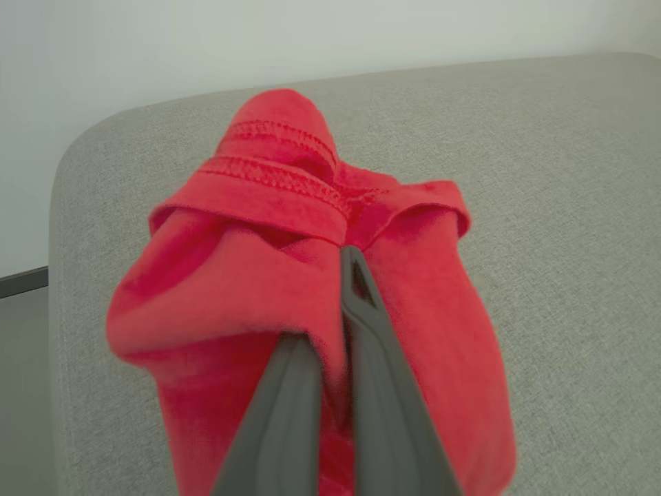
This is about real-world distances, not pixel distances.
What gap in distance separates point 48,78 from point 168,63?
4.51 inches

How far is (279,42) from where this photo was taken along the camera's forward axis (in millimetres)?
340

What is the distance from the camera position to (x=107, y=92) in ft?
1.123

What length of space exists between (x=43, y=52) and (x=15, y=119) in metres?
0.089

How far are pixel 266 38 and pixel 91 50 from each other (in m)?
0.160

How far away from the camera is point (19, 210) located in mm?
426

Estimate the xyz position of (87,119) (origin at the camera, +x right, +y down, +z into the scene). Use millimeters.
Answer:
(-260, -138, 359)

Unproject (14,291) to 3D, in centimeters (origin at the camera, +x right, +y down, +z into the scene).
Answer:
(-48.6, 6.6, 49.0)

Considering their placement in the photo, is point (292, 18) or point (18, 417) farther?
point (18, 417)

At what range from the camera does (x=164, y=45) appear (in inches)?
12.59

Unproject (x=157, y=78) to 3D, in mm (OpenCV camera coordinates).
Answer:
(-173, -169, 342)

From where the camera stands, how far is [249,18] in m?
0.318

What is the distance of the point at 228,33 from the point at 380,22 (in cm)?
14.6

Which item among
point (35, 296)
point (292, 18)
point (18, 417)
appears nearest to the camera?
point (292, 18)

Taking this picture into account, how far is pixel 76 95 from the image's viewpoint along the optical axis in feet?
1.105

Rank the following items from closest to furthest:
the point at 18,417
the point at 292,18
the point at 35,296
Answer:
the point at 292,18, the point at 18,417, the point at 35,296

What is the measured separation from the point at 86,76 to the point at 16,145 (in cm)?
12.7

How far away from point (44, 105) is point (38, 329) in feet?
1.062

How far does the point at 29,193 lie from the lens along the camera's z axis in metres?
0.411

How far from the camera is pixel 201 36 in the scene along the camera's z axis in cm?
32.1

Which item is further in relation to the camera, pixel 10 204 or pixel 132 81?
pixel 10 204

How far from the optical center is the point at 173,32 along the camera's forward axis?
0.313 meters
